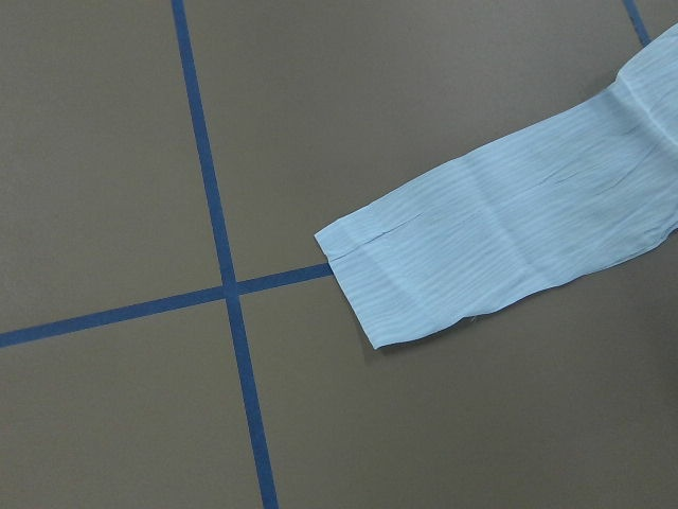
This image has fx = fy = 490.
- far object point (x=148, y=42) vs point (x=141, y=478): point (x=148, y=42)
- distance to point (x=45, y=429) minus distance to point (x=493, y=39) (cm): -9.6
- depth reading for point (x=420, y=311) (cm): 36.6
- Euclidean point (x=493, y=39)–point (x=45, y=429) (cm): 46.8
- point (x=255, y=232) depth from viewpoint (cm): 37.9
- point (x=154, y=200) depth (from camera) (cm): 38.0
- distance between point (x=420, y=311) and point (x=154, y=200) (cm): 22.0
